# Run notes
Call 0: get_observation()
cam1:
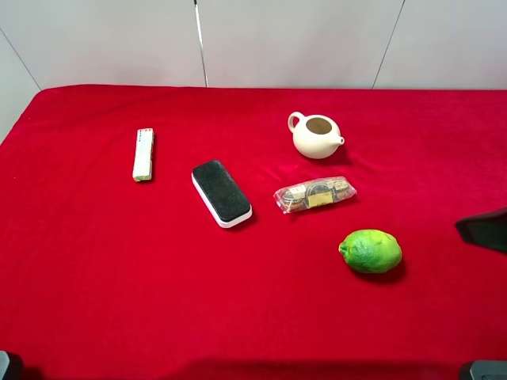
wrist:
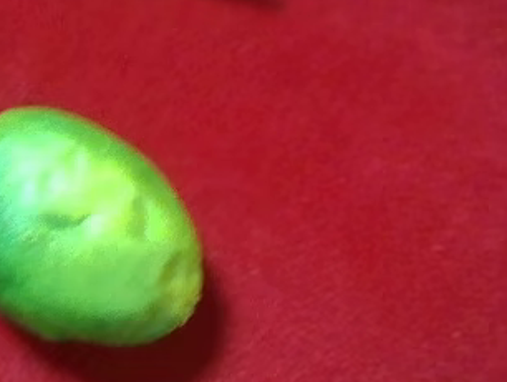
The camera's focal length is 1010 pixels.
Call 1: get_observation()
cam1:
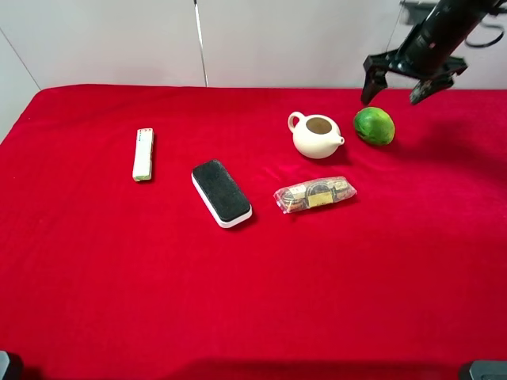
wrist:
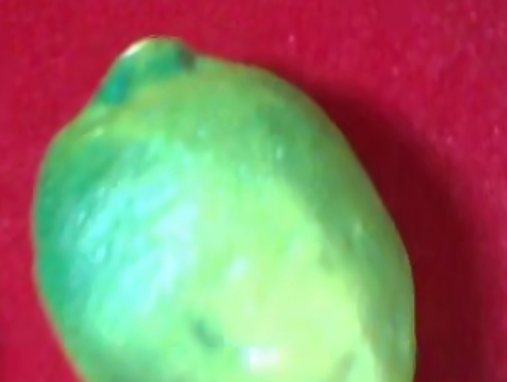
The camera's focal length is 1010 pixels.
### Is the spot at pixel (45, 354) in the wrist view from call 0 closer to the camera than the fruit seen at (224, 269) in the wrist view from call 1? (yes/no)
no

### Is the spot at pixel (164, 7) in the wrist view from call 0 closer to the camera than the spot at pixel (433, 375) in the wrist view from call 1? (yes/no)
no

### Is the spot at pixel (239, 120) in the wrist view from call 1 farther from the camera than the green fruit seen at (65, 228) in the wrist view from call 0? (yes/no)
no

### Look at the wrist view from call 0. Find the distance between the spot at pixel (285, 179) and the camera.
0.349 meters

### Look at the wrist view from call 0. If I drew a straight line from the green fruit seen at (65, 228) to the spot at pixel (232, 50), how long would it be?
0.110 meters

